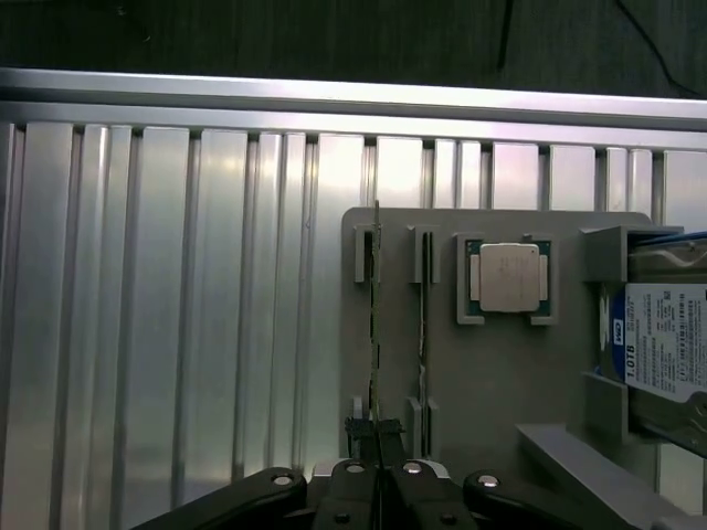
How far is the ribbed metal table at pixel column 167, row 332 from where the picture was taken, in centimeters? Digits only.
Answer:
28.9
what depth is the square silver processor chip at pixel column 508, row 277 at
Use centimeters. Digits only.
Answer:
27.2
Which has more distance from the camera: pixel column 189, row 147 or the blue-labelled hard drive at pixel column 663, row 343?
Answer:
pixel column 189, row 147
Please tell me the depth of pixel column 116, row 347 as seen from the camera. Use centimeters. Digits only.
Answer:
28.8
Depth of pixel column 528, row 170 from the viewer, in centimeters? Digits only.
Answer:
29.6
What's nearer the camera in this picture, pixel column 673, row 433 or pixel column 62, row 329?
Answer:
pixel column 673, row 433
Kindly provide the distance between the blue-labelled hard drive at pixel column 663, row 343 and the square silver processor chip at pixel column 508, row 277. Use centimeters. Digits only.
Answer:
8.7
